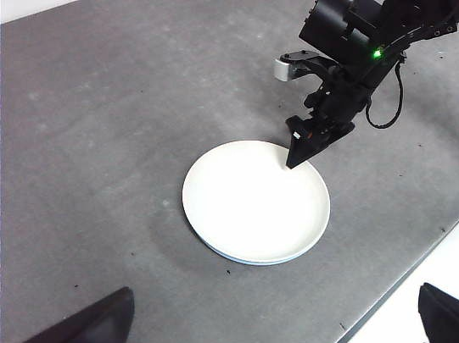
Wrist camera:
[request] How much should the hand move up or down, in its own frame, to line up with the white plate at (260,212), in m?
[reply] The gripper should go 0.128 m down.
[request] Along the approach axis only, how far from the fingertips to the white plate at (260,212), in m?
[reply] That'd be 0.394 m.
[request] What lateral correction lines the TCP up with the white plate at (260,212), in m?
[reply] About 0.025 m to the left, I think.
